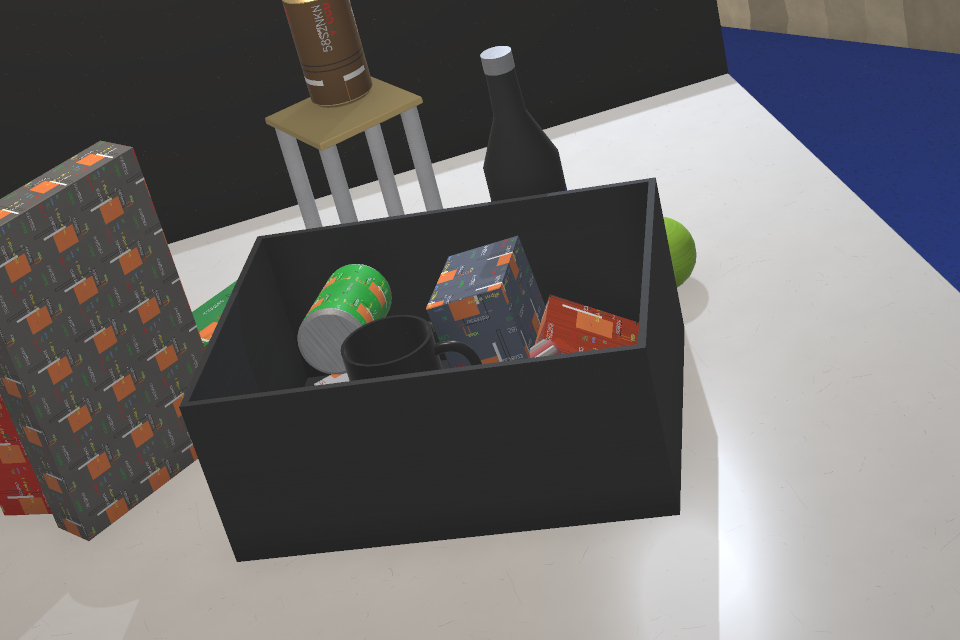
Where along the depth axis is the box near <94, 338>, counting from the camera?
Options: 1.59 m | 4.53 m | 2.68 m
1.59 m
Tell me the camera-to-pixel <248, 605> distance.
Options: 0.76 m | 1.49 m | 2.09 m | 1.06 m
1.49 m
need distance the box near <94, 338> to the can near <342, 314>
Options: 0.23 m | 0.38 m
0.23 m
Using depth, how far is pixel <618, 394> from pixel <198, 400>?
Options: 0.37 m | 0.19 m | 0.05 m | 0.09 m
0.37 m
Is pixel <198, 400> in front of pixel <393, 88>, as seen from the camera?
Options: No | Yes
Yes
